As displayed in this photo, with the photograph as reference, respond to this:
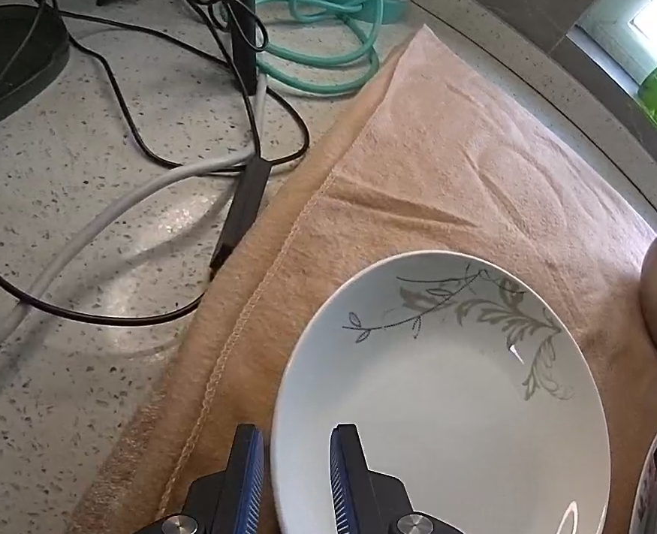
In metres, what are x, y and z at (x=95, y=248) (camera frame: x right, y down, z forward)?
(-0.113, -0.011, 0.206)

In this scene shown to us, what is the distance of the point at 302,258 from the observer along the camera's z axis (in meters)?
0.21

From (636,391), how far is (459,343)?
17.5 cm

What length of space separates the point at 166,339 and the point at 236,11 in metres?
0.20

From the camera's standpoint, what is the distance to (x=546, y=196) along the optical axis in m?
0.32

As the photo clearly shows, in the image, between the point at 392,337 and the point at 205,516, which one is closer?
the point at 205,516

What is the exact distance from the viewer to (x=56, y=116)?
23.3 centimetres

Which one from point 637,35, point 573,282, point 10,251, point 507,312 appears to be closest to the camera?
point 10,251

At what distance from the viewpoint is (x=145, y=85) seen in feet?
0.89

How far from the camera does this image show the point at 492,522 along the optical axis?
18.2 cm

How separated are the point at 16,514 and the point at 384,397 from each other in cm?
16.5

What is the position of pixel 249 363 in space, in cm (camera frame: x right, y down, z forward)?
(-3.0, 3.7, 17.4)

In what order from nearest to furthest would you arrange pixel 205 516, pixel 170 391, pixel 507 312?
pixel 205 516 → pixel 170 391 → pixel 507 312

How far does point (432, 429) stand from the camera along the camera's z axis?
7.59 inches

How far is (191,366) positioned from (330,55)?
0.30 m

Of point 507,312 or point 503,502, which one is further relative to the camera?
point 507,312

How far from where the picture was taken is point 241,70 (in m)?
0.28

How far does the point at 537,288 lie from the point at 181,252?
208 mm

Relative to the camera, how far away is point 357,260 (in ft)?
0.73

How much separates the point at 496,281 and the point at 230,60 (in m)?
0.23

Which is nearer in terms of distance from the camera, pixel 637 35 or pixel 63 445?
pixel 63 445

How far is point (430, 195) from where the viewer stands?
262 millimetres

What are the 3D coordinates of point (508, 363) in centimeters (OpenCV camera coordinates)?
(9.4, 4.8, 22.3)
